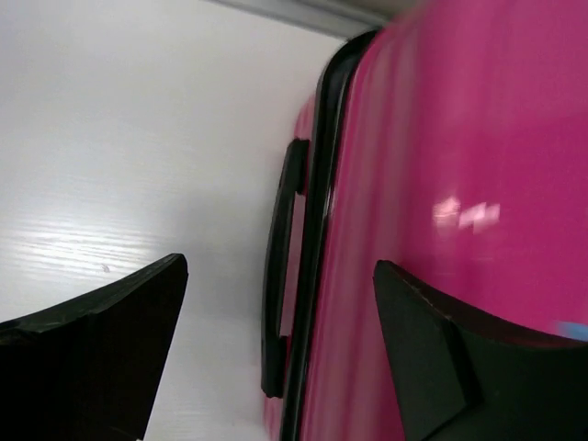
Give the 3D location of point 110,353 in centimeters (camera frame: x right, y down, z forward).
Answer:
(-4.5, 3.3, 8.9)

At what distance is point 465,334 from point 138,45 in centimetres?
38.4

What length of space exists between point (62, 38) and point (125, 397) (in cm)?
35.7

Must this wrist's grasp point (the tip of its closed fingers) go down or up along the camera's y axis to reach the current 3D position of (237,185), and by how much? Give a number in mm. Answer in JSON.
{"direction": "up", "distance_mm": 55}

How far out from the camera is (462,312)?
0.281ft

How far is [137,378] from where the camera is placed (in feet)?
0.344

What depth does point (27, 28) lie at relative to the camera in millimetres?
322

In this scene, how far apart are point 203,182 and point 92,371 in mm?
285

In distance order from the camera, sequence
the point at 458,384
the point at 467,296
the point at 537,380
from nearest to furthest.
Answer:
1. the point at 537,380
2. the point at 458,384
3. the point at 467,296

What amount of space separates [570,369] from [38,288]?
0.371 meters

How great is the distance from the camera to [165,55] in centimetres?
35.3

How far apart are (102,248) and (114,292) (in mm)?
258

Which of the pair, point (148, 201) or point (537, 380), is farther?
point (148, 201)

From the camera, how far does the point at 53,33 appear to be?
32.6 centimetres

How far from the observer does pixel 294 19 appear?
39.4cm

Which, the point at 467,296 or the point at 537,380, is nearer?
the point at 537,380

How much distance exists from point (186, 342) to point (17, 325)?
288mm

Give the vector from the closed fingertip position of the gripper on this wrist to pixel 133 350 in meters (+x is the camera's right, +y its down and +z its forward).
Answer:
(-0.039, 0.020, -0.048)

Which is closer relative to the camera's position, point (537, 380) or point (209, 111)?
point (537, 380)

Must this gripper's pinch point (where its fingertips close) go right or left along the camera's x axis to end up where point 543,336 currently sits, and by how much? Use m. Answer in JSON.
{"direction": "right", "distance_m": 0.056}

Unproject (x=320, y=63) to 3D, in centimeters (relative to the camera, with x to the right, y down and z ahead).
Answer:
(3.4, -17.9, 39.9)

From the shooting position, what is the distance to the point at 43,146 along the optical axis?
31.8 cm

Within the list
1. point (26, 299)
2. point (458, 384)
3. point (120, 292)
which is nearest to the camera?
point (458, 384)

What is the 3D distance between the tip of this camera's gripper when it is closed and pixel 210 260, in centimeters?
21.6

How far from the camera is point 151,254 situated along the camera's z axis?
337 mm

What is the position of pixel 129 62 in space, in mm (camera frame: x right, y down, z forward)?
(-155, -156, 343)

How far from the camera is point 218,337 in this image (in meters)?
0.351
